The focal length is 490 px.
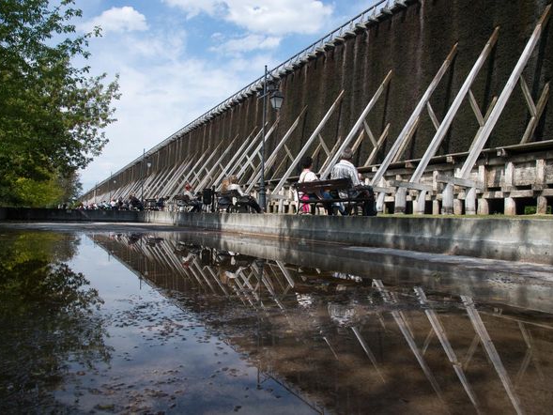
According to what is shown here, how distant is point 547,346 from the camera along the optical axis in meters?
2.82

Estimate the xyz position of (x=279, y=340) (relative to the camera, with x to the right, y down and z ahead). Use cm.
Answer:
(2, 80, 299)

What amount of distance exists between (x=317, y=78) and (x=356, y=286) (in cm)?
3268

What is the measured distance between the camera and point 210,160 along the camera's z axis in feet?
185

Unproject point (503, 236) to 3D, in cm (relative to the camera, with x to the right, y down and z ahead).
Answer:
(329, 41, 707)

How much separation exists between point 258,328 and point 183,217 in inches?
804

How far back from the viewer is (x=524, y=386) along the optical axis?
2.22 meters

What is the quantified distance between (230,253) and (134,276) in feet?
9.84

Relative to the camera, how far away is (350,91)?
31692 mm

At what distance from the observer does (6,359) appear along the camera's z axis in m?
2.55

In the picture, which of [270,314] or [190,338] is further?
[270,314]

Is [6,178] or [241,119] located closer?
[6,178]

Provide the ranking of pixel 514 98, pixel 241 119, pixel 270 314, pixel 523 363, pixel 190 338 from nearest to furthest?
pixel 523 363
pixel 190 338
pixel 270 314
pixel 514 98
pixel 241 119

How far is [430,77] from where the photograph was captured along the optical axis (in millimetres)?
24732

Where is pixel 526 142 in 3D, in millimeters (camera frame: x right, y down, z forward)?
(9381, -2451, 18310)

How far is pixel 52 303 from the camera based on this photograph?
13.1ft

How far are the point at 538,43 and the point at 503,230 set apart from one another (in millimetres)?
15354

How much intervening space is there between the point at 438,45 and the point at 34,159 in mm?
22018

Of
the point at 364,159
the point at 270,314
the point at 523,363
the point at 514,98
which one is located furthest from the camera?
the point at 364,159

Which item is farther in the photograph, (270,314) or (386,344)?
(270,314)

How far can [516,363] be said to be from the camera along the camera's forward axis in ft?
8.28

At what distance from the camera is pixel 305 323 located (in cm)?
342

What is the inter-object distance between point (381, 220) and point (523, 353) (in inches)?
273
